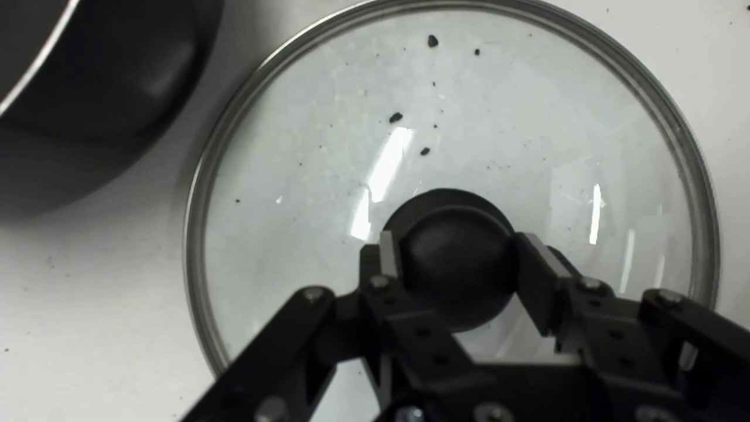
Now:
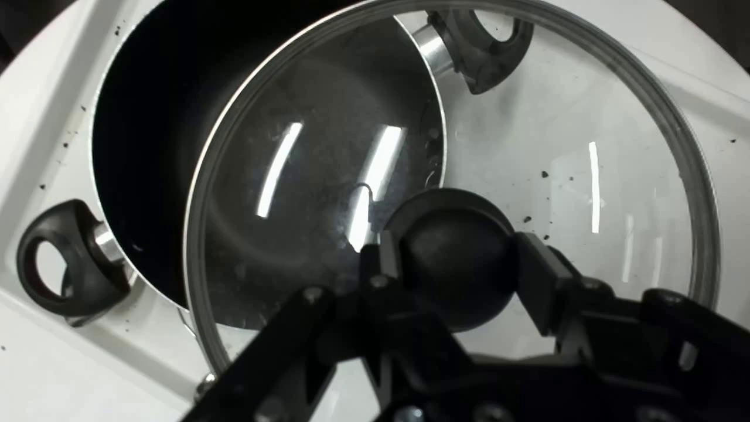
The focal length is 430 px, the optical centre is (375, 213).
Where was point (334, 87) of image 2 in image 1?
out of view
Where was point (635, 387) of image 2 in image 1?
on the gripper
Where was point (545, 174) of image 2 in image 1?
[429, 41]
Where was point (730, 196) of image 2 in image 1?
[731, 103]
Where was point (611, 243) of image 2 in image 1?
[529, 168]
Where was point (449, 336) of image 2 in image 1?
on the gripper
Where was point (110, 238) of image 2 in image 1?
out of view
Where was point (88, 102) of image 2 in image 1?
out of view
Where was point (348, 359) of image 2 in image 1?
on the gripper
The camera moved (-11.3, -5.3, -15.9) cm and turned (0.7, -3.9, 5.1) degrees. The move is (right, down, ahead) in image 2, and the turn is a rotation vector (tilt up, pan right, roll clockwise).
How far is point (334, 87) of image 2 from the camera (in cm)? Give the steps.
In image 1: out of view, so can't triangulate
Estimated depth ≈ 21.5 cm
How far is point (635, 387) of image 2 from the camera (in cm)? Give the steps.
In image 1: it moves with the camera, so can't triangulate
Estimated depth ≈ 8.0 cm
